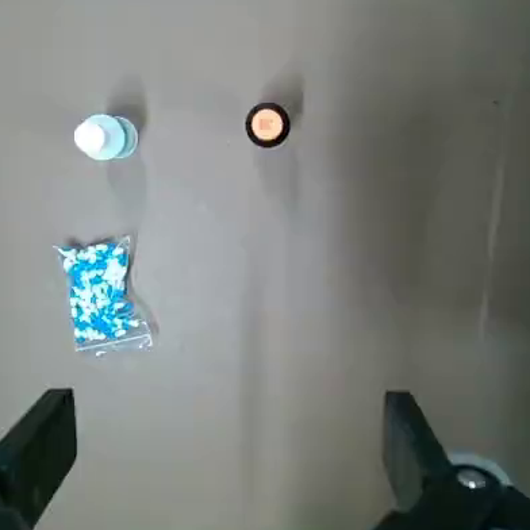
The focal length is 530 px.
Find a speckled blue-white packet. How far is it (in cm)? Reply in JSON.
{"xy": [110, 323], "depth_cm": 63.1}
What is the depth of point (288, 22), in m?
0.572
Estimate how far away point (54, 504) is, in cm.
68.1
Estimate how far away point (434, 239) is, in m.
0.607
